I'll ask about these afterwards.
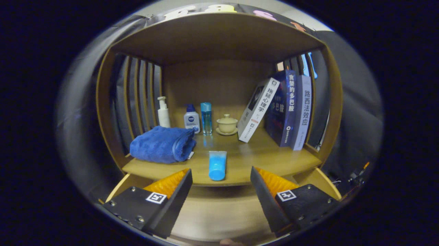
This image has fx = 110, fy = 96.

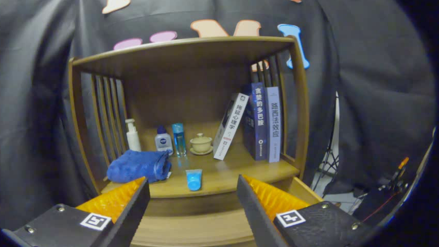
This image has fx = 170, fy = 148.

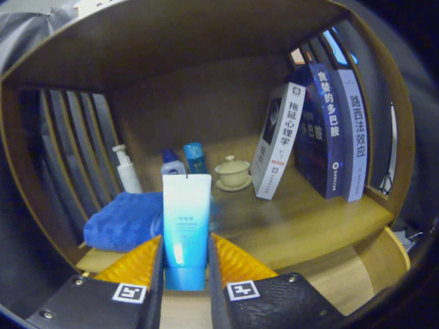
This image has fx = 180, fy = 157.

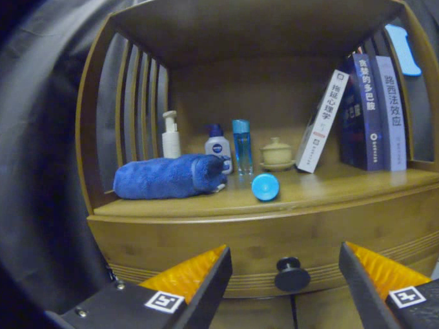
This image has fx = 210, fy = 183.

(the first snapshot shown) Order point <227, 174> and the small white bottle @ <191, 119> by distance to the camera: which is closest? For point <227, 174> versus the small white bottle @ <191, 119>, closer to the camera is point <227, 174>.
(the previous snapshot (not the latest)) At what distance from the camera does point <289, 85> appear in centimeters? The picture puts point <289, 85> at a depth of 28.2 cm.
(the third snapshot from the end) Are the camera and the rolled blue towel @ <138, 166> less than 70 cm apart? yes
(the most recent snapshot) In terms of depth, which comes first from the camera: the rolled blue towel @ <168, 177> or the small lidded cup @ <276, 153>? Measured from the camera, the closer of the rolled blue towel @ <168, 177> and the small lidded cup @ <276, 153> is the rolled blue towel.
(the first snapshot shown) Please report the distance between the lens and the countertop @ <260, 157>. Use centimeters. The camera depth at the countertop @ <260, 157> is 27.0 cm.
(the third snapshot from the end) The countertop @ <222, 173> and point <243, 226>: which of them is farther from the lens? Of the countertop @ <222, 173> and point <243, 226>, the more remote from the camera is the countertop @ <222, 173>.
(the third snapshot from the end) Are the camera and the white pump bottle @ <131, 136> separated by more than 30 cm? yes
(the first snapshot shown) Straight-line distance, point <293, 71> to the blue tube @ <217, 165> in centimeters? From point <293, 71> to the blue tube @ <217, 165> it is 34.3 cm.
